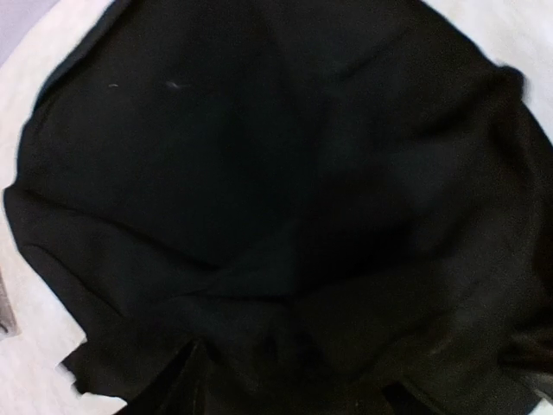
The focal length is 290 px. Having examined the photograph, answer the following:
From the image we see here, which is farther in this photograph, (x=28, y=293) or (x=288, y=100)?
(x=28, y=293)

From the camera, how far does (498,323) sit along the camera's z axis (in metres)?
0.11

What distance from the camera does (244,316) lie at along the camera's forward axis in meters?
0.14

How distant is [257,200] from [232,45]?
87 millimetres

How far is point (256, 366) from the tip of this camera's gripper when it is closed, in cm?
5.4

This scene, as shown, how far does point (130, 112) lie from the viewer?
15.4 centimetres

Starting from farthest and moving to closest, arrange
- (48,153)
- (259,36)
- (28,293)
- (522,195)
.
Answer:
(28,293) → (48,153) → (259,36) → (522,195)

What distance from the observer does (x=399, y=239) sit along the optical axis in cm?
12.6

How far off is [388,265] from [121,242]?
139 mm

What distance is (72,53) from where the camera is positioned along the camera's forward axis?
0.543ft

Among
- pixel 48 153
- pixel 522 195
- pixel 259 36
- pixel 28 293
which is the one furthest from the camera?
pixel 28 293

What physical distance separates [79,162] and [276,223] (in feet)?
0.43

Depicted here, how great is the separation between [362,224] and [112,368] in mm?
184

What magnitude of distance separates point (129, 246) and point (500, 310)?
0.20 m

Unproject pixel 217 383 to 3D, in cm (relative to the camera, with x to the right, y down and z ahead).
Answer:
(-3.2, 10.0, 14.0)

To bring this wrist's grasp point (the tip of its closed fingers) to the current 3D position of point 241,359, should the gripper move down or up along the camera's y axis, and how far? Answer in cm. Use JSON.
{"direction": "down", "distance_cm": 2.8}

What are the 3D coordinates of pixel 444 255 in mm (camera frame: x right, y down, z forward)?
(75, 23, 114)

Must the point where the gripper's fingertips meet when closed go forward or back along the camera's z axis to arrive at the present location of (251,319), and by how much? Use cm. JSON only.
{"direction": "forward", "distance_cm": 4.3}

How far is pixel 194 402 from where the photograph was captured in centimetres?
7.7

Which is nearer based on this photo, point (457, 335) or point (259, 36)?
point (457, 335)

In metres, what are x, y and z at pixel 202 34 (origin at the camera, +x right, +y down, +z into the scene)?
(-0.042, -0.099, 0.149)

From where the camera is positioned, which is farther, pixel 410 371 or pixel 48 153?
pixel 48 153

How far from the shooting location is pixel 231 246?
14.4cm

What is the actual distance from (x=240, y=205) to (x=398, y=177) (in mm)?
76

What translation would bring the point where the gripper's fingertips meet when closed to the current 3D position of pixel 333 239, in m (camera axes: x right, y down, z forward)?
(0.027, -0.036, 0.040)

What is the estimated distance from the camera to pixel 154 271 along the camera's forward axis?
0.464 ft

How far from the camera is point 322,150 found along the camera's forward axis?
137 millimetres
